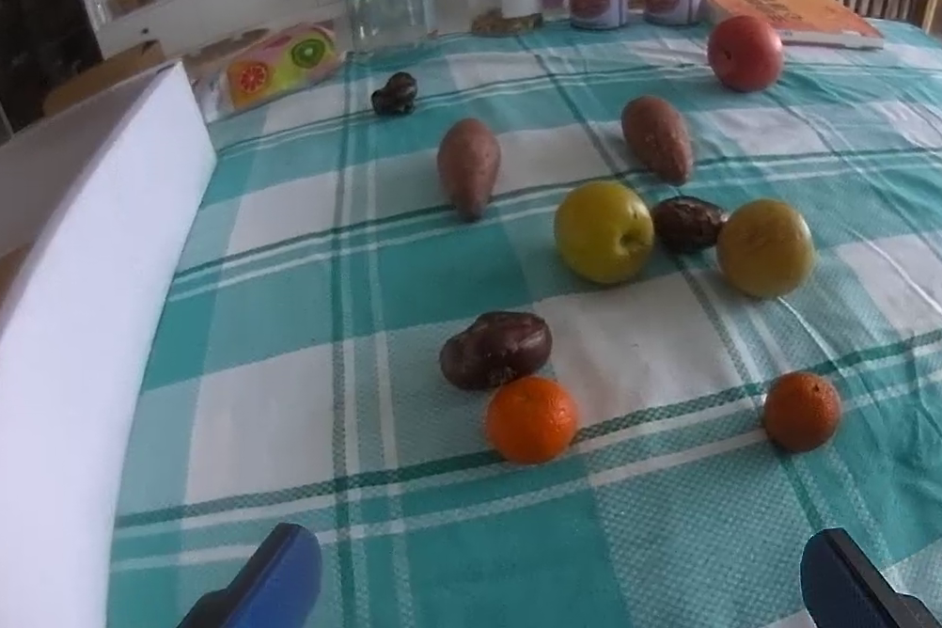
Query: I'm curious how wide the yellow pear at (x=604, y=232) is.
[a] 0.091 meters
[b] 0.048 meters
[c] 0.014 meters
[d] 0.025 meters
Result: [b]
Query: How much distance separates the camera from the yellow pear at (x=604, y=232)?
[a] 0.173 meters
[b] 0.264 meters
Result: [b]
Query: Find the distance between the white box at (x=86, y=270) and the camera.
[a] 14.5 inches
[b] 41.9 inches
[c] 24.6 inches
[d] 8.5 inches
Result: [d]
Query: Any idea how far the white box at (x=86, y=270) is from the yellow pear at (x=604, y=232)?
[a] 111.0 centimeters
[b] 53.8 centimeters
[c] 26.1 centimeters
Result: [c]
